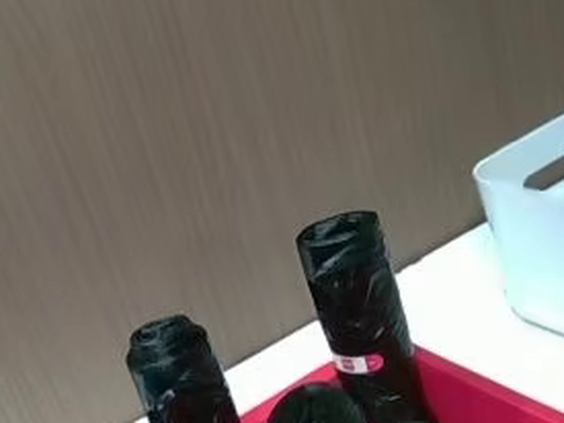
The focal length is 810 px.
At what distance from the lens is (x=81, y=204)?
0.558 metres

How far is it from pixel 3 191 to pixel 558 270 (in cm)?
37.0

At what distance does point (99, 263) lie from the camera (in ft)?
1.886

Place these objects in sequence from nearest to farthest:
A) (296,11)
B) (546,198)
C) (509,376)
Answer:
(546,198) → (509,376) → (296,11)

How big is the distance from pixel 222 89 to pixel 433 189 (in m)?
0.232

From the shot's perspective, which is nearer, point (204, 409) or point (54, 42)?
point (204, 409)

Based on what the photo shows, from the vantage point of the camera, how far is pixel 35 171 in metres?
0.536

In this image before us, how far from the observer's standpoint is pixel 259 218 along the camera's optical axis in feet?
2.101

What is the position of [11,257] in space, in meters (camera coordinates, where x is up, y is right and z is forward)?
(-0.032, -0.185, 0.539)

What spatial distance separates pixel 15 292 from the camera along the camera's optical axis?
0.544 metres

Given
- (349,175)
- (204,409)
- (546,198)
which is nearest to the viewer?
(204,409)

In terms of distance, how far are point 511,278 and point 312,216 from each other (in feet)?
0.532

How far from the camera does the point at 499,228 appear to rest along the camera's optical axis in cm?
57.6

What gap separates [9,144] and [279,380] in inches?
10.60

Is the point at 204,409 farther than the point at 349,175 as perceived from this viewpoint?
No

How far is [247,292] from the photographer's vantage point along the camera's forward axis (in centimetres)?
64.9

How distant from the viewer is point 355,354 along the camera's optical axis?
447 millimetres

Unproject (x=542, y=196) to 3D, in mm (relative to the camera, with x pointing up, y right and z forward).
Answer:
(10, 162, 524)

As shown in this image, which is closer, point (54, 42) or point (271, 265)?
point (54, 42)

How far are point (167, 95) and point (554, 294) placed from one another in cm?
29.9

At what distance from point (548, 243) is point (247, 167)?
22.2 cm

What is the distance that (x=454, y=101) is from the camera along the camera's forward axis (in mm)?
723

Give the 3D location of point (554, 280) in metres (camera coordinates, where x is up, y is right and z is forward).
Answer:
(-0.045, 0.179, 0.554)
